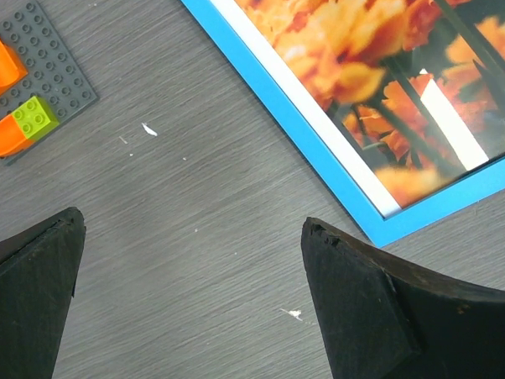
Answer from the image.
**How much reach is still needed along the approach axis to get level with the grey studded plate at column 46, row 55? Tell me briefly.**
Around 26cm forward.

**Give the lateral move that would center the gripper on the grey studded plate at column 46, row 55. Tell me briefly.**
It comes to 16cm left.

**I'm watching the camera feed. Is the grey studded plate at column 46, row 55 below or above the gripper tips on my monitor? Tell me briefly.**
In the shot, the grey studded plate at column 46, row 55 is above the gripper tips.

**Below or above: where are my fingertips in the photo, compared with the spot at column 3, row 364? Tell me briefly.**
In the photo, the fingertips are above the spot at column 3, row 364.

